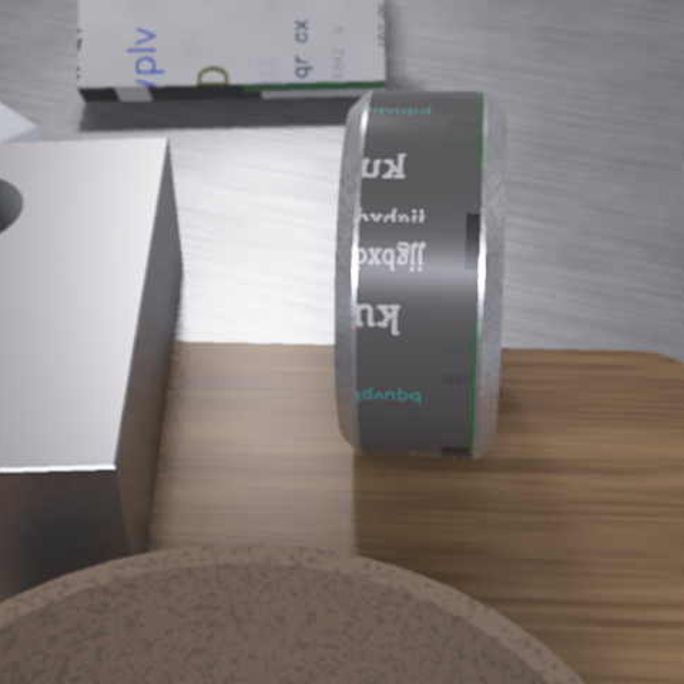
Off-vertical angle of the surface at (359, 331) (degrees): 17
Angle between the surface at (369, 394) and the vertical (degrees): 3
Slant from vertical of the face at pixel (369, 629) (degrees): 3
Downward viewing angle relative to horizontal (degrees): 38
